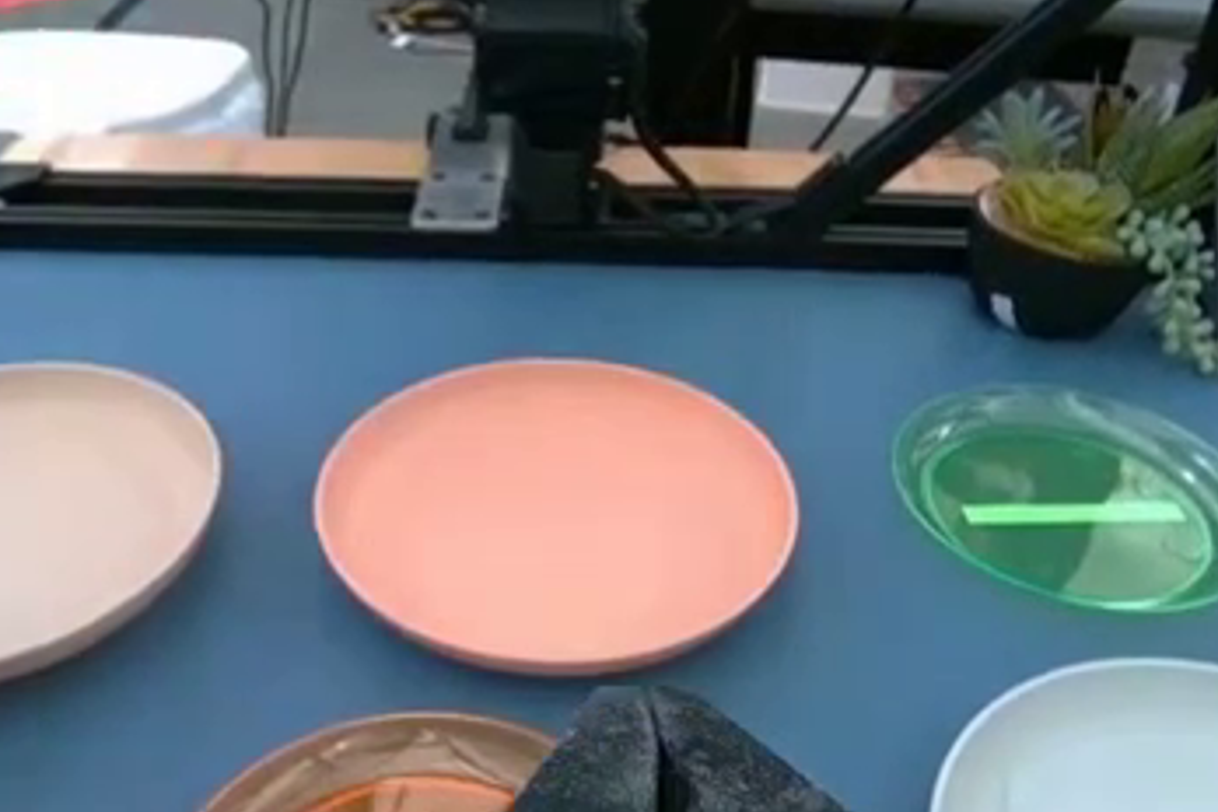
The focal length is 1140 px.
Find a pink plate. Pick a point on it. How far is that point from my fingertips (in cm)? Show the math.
Where the fingertips would meet: at (656, 757), depth ≈ 11.0 cm
Pink plate: at (554, 495), depth ≈ 49.6 cm
Forward = object depth − fingertip depth = 49.6 − 11.0 = 38.6 cm
Right of the fingertips ≈ -0.9 cm
Down from the fingertips ≈ -4.7 cm
Straight-line distance = √(forward² + right² + down²) = √(38.6² + (-0.9)² + (-4.7)²) = 38.9 cm
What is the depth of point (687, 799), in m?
0.08
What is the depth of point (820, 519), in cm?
49.5
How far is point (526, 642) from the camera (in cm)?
42.7
